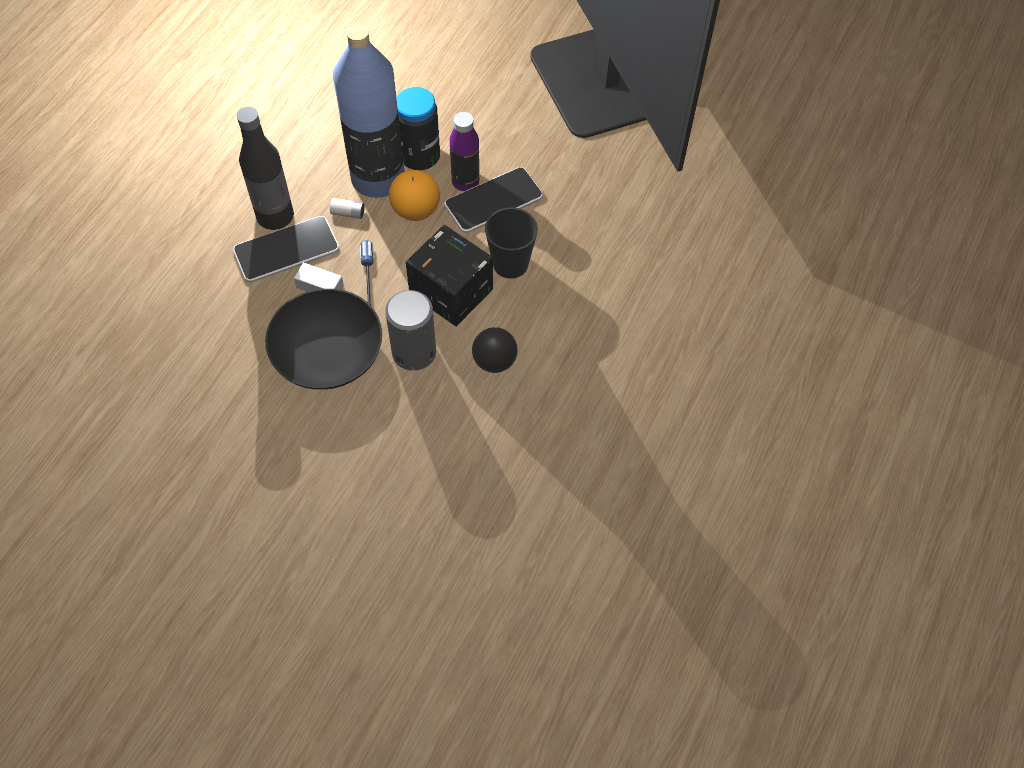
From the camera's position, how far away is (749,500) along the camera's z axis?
1.582 metres

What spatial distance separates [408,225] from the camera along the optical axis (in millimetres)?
1803

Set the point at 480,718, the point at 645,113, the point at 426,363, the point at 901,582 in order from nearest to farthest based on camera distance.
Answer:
the point at 480,718, the point at 901,582, the point at 426,363, the point at 645,113

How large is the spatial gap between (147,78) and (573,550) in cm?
110.8

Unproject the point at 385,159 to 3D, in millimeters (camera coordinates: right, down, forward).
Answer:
(-196, -347, 1755)

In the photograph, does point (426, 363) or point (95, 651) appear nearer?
point (95, 651)

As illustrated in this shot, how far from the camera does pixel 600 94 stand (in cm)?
192.9

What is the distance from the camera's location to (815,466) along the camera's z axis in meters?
1.608

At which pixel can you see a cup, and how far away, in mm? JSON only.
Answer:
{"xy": [511, 235], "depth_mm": 1753}

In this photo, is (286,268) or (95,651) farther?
(286,268)

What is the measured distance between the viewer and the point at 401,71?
1.962m

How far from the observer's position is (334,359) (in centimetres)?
167.8

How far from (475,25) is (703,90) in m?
0.421

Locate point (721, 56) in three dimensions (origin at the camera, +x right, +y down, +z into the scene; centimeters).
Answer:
(36.7, -57.4, 198.9)

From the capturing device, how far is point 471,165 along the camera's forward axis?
178.5 centimetres

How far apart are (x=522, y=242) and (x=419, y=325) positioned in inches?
10.68

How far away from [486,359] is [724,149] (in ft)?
1.927

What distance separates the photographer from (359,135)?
170.1 cm

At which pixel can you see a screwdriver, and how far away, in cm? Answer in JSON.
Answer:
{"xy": [367, 261], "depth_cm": 174.8}
